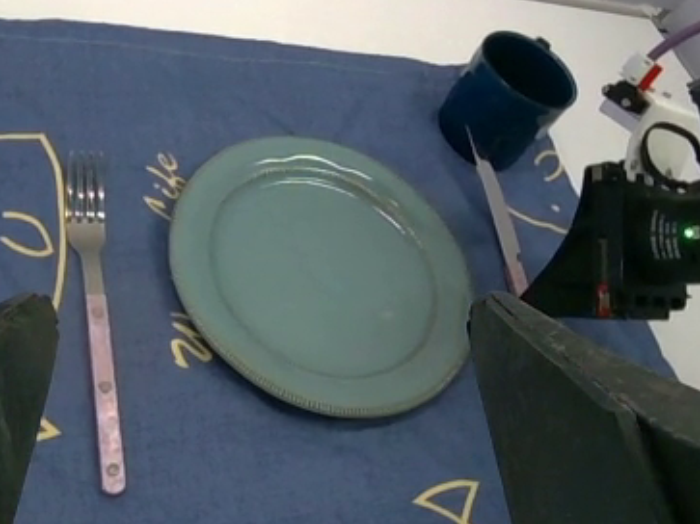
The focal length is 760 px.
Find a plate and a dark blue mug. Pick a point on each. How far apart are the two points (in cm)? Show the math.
Plate: pixel (319, 274), depth ≈ 51.3 cm
Dark blue mug: pixel (515, 87), depth ≈ 64.8 cm
Gap in the image plane ≈ 23.0 cm
Depth gap = 64.8 − 51.3 = 13.5 cm
Distance = √(gap in the image plane² + depth gap²) = √(23.0² + 13.5²) = 26.7 cm
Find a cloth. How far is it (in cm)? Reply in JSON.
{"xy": [259, 501], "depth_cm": 41.2}
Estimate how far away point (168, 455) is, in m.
0.41
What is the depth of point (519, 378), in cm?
12.1
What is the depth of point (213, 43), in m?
0.60
